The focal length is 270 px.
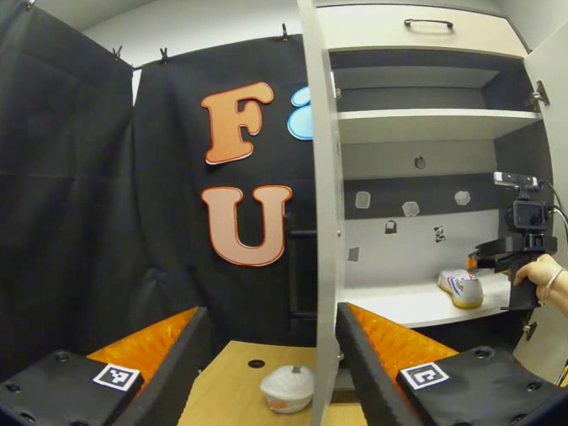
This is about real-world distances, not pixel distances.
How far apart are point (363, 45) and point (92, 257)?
1023 mm

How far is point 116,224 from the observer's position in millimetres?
856

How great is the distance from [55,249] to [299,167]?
86.2 centimetres

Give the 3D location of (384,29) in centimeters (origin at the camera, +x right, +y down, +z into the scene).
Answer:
(22.3, -43.2, 41.7)

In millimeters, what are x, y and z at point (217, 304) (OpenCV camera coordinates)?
(-270, 438, 1043)

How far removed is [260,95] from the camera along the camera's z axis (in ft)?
2.981

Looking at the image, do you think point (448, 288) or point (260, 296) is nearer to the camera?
point (448, 288)

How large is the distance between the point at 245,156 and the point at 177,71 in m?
0.551

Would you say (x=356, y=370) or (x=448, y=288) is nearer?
(x=356, y=370)

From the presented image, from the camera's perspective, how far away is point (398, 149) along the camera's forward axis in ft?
2.322

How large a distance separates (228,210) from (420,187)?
2.177 ft

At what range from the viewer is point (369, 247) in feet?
2.473

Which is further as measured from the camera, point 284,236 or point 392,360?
point 284,236

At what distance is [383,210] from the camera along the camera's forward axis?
0.736 metres

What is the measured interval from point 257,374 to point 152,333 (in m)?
0.825

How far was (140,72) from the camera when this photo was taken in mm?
959

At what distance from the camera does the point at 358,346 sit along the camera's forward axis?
0.346 ft

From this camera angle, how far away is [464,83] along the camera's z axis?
1.892 feet

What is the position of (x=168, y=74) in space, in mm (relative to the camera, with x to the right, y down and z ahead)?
(-500, -673, 945)

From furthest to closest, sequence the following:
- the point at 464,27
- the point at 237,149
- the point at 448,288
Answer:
the point at 237,149
the point at 448,288
the point at 464,27

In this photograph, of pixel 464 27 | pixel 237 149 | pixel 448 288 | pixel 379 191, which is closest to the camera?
pixel 464 27

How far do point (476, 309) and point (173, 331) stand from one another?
23.58 inches

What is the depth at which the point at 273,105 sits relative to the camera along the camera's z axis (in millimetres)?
906
